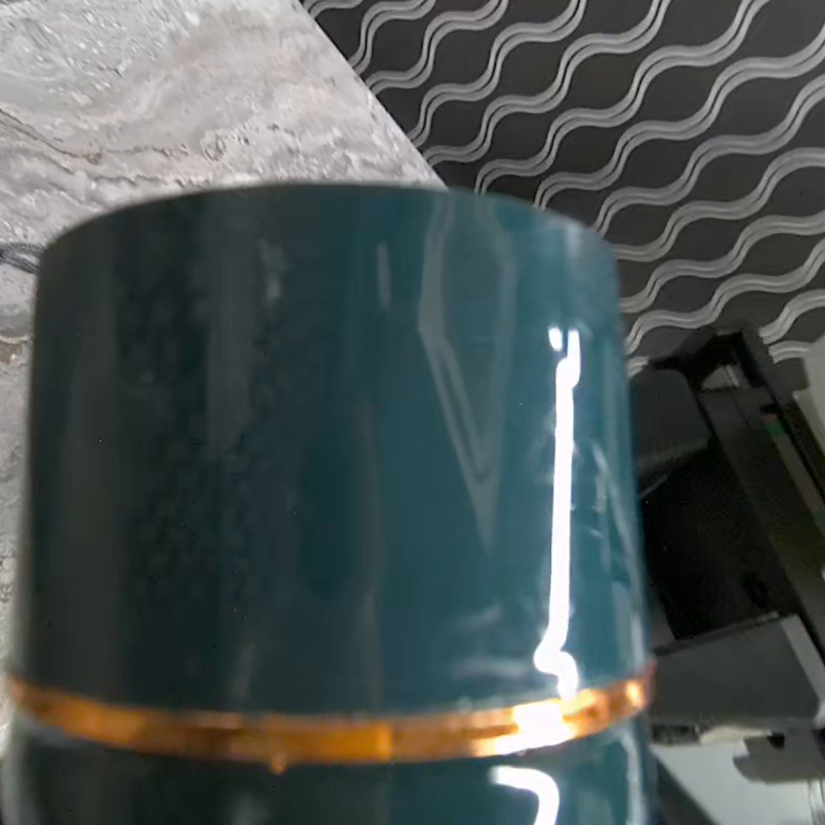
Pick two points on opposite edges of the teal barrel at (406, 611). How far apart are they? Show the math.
True size ≈ 6.1 cm
Edges: (14, 611), (645, 611)
Apparent size = 645 − 14 = 631 px
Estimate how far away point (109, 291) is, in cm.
6.5
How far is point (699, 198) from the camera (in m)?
0.61
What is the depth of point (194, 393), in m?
0.06
